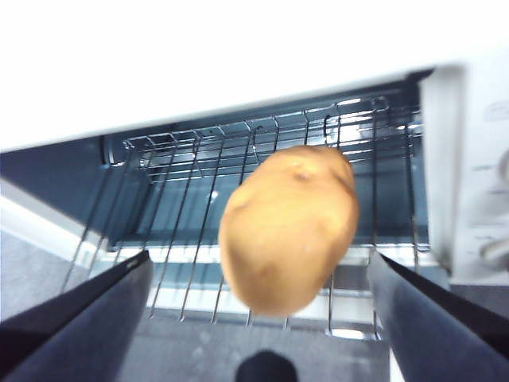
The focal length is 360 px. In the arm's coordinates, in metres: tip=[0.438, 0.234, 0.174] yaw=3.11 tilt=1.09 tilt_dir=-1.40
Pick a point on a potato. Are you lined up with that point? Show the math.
Potato: pixel (288, 227)
Where the gripper would land, going straight down: (277, 281)
Error right in the picture ≈ 0.008 m
Error up in the picture ≈ 0.018 m
Picture right, in the arm's axes = (cos(yaw), sin(yaw)) = (cos(3.11), sin(3.11)) = (-1.000, 0.032)
Picture up, in the arm's axes = (-sin(yaw), cos(yaw)) = (-0.032, -1.000)
Move = error right × picture right + error up × picture up = 0.008 × (-1.000, 0.032) + 0.018 × (-0.032, -1.000) = (-0.009, -0.018) m
Target = tip + move = (0.438, 0.234) + (-0.009, -0.018) = (0.429, 0.216) m
Length of the move = √((-0.009)² + (-0.018)²) = 0.02012 m
Lined up (within 0.02 m)? 0.02012 ≥ 0.02, so no
